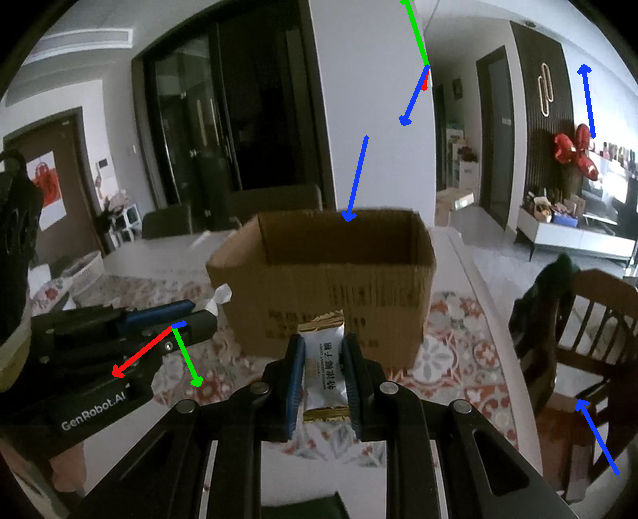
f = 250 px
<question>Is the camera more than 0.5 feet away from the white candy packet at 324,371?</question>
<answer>no</answer>
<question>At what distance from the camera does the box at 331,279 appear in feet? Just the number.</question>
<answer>0.7</answer>
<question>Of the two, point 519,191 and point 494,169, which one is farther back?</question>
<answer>point 494,169</answer>
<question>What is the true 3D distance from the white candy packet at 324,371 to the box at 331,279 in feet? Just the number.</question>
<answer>0.4</answer>
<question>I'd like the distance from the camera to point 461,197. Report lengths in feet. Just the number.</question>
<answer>5.3</answer>
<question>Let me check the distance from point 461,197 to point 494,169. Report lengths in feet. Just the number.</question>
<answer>4.9</answer>
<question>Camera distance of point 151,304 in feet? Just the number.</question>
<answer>1.5</answer>
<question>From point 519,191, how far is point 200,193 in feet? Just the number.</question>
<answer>9.4</answer>
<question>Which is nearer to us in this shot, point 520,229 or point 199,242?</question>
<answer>point 199,242</answer>
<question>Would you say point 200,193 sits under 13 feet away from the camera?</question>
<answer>yes</answer>
